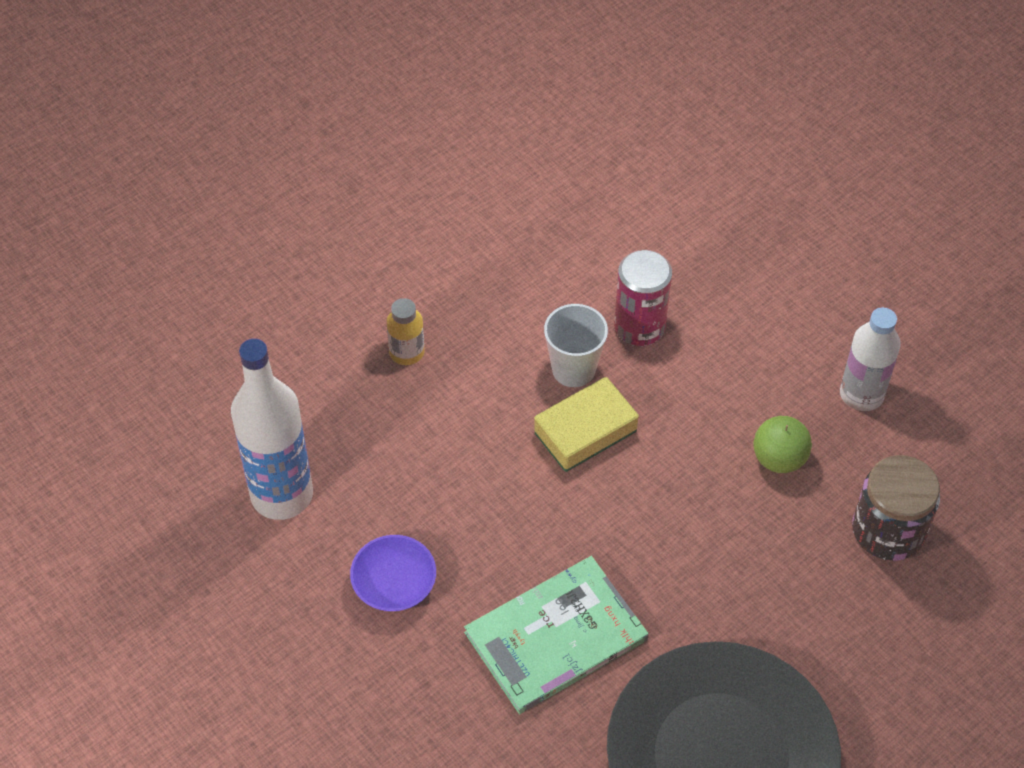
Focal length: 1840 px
I want to know how far the book at [555, 634] is from the camera.
About 2.10m
which one closer to camera, the surface at [137, 321] or the bottle at [270, 438]?
The bottle at [270, 438]
What is the distance between the bottle at [270, 438] and the cup at [575, 343], measured point to point?
About 0.46m
